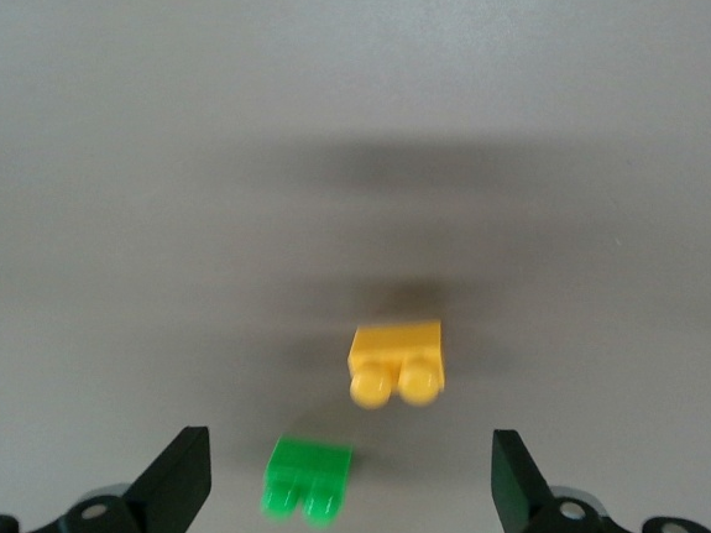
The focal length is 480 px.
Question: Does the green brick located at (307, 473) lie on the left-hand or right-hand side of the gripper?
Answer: Left, judging by the image.

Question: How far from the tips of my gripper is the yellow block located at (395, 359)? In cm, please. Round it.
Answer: It's 15 centimetres.

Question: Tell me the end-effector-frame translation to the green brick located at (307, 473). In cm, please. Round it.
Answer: It's 5 centimetres left, 12 centimetres down and 19 centimetres forward.

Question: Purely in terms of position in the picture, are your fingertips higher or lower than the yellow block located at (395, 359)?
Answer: The fingertips are lower in the picture.

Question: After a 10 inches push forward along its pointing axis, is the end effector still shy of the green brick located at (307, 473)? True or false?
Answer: false

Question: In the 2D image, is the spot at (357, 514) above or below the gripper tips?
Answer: In the 2D image, the spot at (357, 514) is below the gripper tips.

